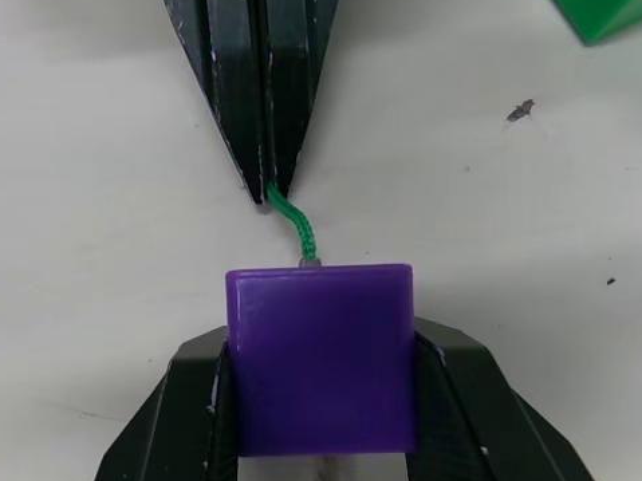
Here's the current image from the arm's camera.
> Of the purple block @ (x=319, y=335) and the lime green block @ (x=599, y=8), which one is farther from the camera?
The lime green block.
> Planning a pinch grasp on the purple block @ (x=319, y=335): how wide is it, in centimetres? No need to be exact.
3 cm.
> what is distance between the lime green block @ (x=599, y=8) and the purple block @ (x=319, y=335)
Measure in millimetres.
99 mm.
